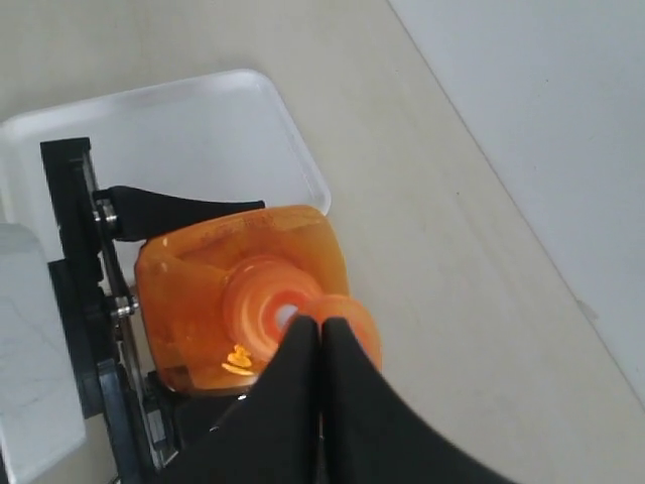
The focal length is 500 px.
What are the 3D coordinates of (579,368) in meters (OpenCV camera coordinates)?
(0.215, 0.123, 0.417)

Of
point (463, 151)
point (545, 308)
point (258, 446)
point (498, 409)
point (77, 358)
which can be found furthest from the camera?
point (463, 151)

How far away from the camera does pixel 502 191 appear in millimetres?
497

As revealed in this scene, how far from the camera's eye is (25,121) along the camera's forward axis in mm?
439

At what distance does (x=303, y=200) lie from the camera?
1.470ft

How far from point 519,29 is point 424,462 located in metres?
0.478

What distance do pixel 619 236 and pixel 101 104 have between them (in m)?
0.467

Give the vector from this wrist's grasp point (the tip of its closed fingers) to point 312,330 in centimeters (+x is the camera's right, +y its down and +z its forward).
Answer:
(-0.1, -0.8, -1.2)

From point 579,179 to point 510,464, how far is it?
24.3 centimetres

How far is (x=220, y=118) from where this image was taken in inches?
18.72

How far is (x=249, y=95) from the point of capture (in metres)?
0.496

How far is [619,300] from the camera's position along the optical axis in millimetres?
431

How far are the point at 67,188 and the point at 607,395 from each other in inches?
16.74

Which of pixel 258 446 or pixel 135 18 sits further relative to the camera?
pixel 135 18

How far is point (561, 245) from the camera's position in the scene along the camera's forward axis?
18.63 inches

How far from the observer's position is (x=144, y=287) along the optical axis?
0.568ft

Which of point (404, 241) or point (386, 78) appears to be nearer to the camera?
point (404, 241)

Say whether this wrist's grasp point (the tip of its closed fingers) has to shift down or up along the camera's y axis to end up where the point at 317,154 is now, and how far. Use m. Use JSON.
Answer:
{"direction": "up", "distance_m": 0.095}

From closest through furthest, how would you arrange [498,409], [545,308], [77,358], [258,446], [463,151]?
[258,446] < [77,358] < [498,409] < [545,308] < [463,151]

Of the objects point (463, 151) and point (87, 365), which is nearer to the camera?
point (87, 365)

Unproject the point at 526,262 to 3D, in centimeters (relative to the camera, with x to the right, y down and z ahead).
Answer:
(18.9, 3.9, 46.0)

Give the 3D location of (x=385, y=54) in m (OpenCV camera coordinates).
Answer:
(0.072, -0.185, 0.559)

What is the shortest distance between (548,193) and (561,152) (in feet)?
0.142

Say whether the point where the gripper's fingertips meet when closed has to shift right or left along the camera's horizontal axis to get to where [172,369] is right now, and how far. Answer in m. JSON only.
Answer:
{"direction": "left", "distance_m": 0.051}

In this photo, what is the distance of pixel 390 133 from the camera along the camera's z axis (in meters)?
0.506

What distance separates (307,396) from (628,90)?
1.298 feet

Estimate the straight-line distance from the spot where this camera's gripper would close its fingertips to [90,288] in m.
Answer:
0.101
